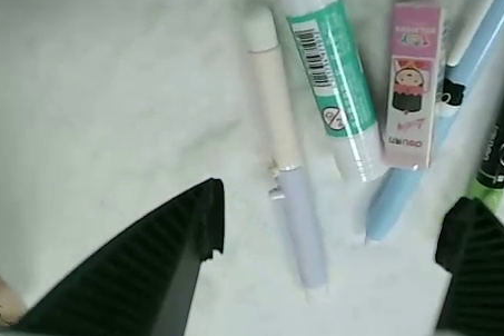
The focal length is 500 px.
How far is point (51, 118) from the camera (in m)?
0.202
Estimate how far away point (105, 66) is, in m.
0.192
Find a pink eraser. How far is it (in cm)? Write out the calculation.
Position in the image: (417, 22)
Edges: (409, 168), (420, 3)
Size in pixels = √((420 - 409)² + (168 - 3)²) = 165 px
Actual size ≈ 5.7 cm
Distance = focal length · actual size / size in pixels = 500 · 5.7 / 165 = 17.3 cm
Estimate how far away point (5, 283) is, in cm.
23.7
